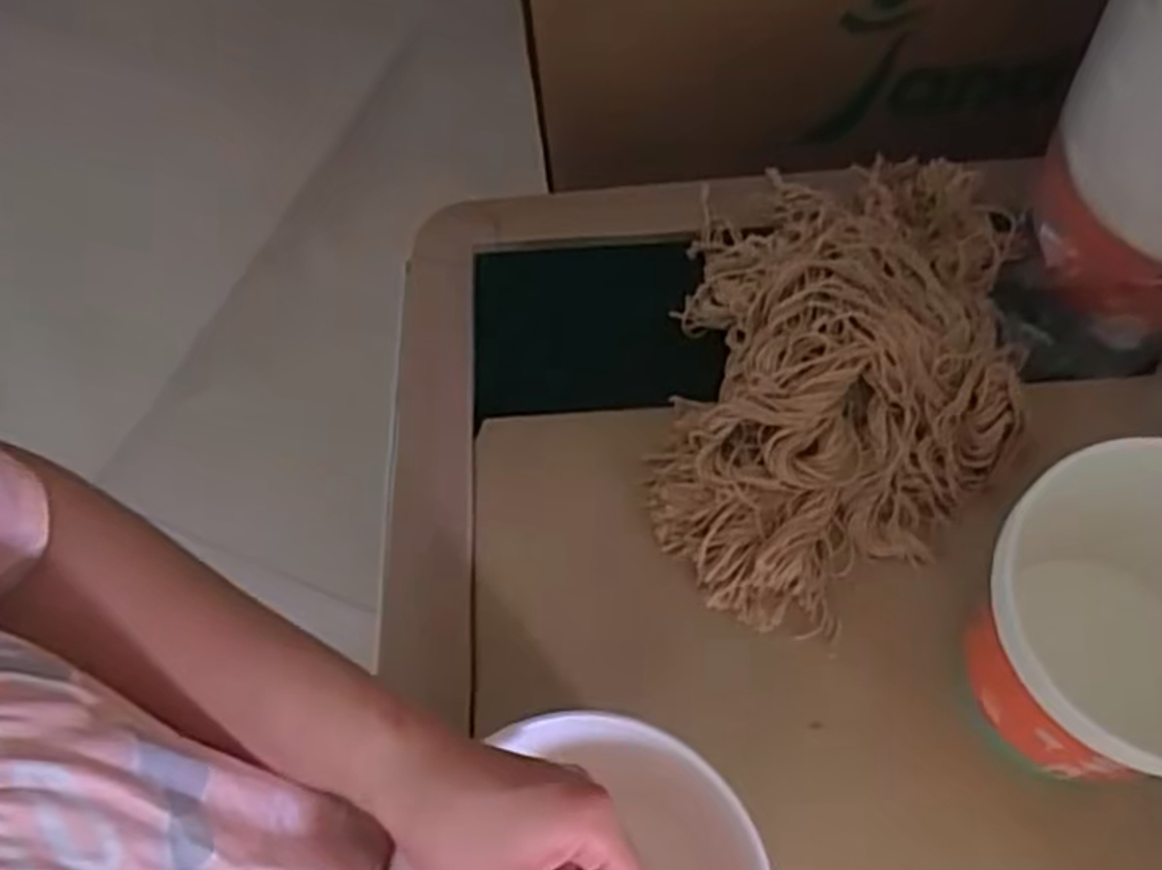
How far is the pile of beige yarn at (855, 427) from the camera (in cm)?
63.8
